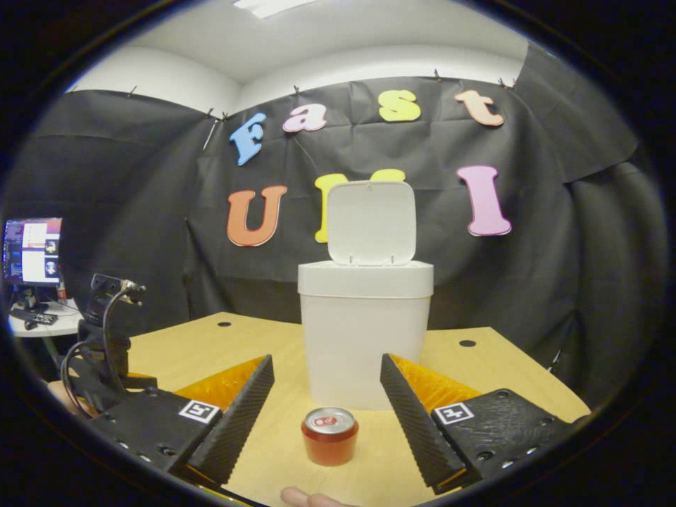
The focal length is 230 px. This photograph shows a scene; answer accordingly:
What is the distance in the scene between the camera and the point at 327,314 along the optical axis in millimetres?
314

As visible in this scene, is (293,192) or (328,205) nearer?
(328,205)

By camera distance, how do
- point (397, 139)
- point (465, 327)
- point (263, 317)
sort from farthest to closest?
1. point (263, 317)
2. point (397, 139)
3. point (465, 327)

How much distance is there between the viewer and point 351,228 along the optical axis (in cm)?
48.8

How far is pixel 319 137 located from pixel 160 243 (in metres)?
0.95

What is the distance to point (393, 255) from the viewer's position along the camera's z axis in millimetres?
470

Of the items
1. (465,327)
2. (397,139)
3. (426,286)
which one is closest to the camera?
(426,286)

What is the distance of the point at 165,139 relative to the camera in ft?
2.61

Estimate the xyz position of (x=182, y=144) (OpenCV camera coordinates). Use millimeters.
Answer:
(-886, -728, 907)

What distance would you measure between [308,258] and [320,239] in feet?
0.31

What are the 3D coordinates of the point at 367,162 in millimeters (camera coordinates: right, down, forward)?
(120, -417, 833)

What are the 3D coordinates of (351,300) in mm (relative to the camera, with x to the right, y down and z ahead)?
(18, 73, 304)

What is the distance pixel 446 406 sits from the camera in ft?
0.21

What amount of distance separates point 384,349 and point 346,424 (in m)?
0.15

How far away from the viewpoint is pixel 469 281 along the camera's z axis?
0.68 metres

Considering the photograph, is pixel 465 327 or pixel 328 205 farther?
pixel 465 327

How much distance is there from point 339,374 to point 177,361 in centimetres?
46.2

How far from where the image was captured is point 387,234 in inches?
18.49

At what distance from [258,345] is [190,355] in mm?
222

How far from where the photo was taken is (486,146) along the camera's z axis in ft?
2.13

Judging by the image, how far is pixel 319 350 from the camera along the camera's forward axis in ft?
1.06

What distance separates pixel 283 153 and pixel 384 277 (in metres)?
0.94

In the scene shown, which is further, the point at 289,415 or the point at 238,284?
the point at 238,284
